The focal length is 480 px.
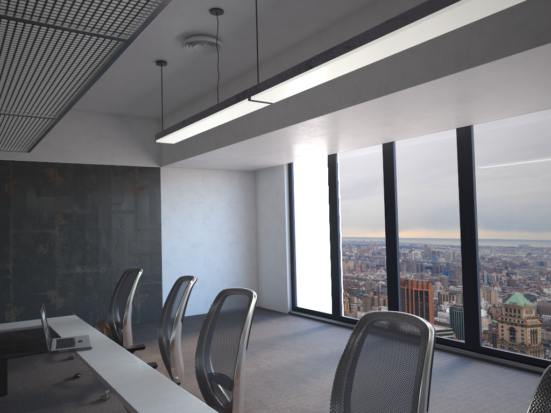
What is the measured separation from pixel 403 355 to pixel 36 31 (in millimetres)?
1875

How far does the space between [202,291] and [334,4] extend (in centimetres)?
569

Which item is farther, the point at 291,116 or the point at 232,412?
the point at 291,116

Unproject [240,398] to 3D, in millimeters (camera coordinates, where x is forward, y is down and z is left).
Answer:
(2419, 972, 179)

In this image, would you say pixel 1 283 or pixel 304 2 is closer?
pixel 304 2

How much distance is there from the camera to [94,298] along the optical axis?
7342 millimetres

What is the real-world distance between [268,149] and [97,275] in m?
3.38

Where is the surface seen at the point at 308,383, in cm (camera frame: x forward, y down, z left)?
(457, 169, -31)

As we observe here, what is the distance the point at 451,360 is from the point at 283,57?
12.2 ft

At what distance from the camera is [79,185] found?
730cm

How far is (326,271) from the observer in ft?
24.5

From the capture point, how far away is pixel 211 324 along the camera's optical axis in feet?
8.97

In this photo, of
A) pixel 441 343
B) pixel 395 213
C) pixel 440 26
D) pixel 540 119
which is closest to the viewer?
pixel 440 26

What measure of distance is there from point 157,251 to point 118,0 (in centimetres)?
660

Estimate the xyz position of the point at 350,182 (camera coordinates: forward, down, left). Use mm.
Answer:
(7010, -352, -1103)

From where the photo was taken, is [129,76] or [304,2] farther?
[129,76]

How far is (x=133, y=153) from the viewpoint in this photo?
778 centimetres

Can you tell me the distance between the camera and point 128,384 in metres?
2.36

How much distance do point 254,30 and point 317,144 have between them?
199 cm

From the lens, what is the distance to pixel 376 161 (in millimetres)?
6580

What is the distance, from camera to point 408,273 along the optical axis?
6.12 m

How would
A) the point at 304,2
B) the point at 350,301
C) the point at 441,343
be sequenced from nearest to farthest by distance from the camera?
1. the point at 304,2
2. the point at 441,343
3. the point at 350,301

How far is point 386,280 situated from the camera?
643cm
